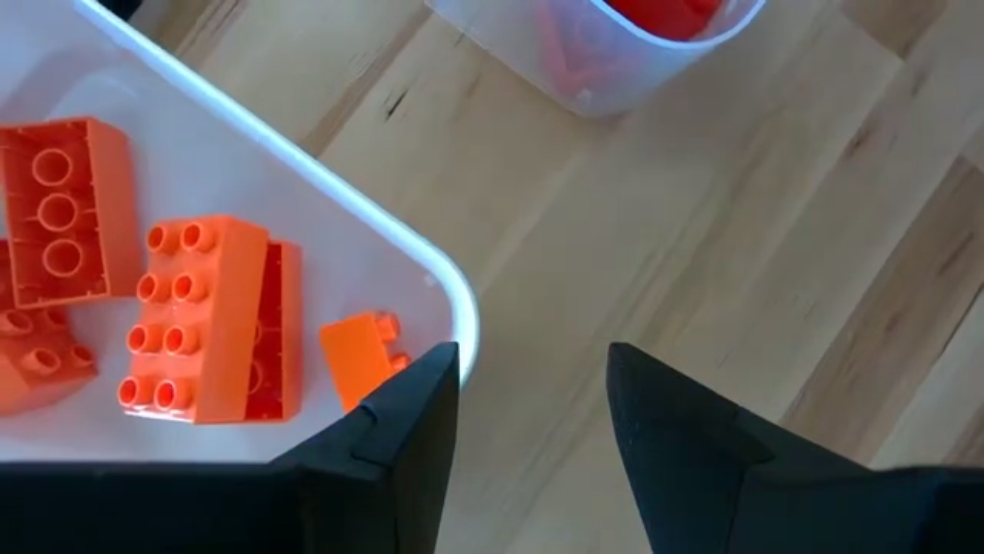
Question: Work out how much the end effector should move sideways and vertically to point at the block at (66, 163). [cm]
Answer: Left 16.4 centimeters and up 3.5 centimeters.

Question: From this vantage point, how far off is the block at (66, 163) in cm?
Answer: 17.7 centimeters.

